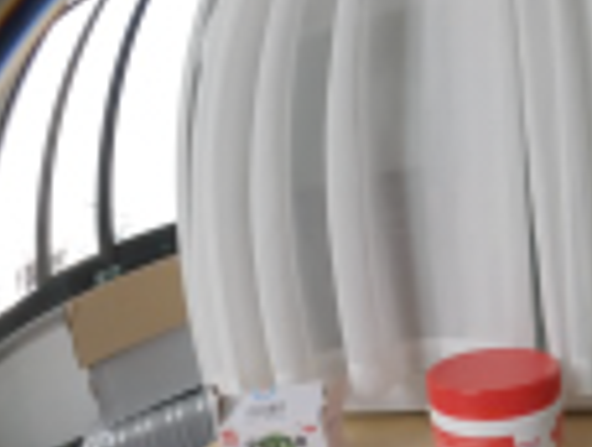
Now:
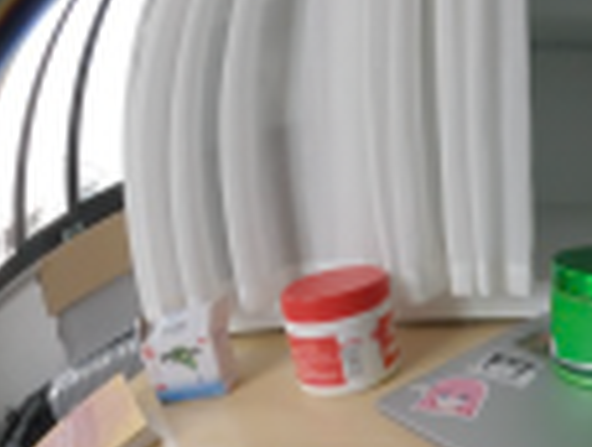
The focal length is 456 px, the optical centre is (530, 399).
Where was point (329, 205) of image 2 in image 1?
[461, 272]
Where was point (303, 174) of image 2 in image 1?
[428, 232]
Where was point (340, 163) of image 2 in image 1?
[477, 223]
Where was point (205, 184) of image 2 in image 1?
[297, 232]
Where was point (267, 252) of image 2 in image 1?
[385, 323]
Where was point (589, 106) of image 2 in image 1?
out of view
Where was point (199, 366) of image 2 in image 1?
out of view
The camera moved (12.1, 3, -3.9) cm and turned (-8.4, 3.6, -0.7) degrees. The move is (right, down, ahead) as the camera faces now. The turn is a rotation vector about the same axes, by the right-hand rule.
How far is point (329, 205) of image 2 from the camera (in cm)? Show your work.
Match in image 1: (461, 272)
Lens distortion: too large to triangulate
Depth by eye ≈ 39.5 cm
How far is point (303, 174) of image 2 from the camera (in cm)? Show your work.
Match in image 1: (428, 232)
Lens distortion: too large to triangulate
Depth by eye ≈ 37.7 cm
